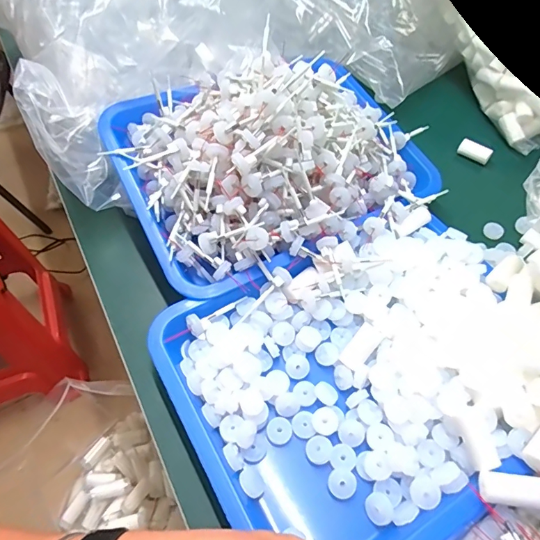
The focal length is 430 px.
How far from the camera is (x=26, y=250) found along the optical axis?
1145 millimetres

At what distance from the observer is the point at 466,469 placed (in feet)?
1.045

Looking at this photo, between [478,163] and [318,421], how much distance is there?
42.5 centimetres

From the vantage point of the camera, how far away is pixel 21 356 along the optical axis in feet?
3.167

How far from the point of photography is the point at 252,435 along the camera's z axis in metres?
0.334

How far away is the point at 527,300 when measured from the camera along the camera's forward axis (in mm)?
379

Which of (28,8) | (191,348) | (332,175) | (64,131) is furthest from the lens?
(28,8)

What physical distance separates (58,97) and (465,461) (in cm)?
49.8

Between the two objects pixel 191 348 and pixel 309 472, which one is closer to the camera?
pixel 309 472

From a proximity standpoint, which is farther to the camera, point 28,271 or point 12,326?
point 28,271

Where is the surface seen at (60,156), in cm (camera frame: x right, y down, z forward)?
(-21.9, -11.9, 44.9)

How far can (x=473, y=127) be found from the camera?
61.8cm

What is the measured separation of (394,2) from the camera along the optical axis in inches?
25.98

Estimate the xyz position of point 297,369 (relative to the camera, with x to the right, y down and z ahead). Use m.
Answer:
(0.024, 0.088, 0.378)

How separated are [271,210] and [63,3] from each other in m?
0.400

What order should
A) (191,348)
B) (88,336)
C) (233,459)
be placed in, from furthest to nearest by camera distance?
(88,336) → (191,348) → (233,459)

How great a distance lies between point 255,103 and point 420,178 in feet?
0.715

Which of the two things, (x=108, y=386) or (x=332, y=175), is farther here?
(x=108, y=386)

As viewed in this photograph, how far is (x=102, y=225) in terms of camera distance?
49.7 centimetres

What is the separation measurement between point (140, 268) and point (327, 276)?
19.9 centimetres

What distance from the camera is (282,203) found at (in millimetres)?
413

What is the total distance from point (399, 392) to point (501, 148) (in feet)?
1.375

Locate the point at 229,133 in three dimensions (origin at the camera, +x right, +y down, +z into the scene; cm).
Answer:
(-3.7, -12.7, 39.7)
